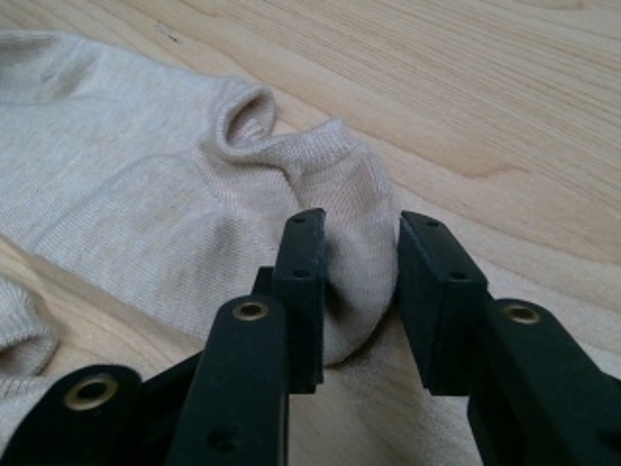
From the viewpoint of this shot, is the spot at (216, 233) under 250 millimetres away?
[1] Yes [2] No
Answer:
1
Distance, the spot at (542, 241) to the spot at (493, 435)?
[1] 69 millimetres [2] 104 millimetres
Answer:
1
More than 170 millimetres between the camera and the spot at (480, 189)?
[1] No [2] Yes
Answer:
1
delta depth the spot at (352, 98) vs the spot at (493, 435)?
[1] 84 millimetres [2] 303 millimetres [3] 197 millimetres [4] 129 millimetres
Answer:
1
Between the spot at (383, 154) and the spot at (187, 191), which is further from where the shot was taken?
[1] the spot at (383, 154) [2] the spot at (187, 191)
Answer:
1
